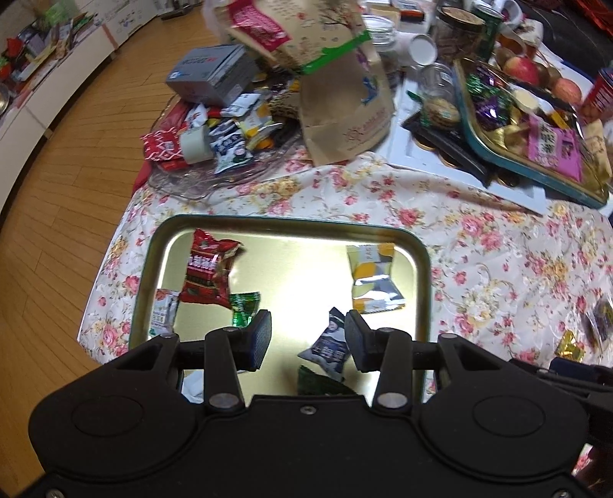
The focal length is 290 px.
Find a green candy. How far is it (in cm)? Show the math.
Location: (245, 306)
Opposite edges: (232, 310), (258, 308)
Span in the image = sqrt((258 - 232)^2 + (310 - 308)^2) = 26 px
Actual span: about 2.6 cm
Distance from the camera = focal length * actual span / span in the image = 290 * 2.6 / 26 = 29.0 cm
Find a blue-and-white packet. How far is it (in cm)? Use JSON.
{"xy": [327, 344], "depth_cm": 24.6}
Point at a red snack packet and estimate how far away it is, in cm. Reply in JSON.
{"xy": [208, 267], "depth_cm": 27.2}
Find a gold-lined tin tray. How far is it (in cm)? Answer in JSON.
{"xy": [291, 225], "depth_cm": 29.7}
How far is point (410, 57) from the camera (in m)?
0.324
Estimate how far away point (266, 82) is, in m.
0.392
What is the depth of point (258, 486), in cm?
3.6
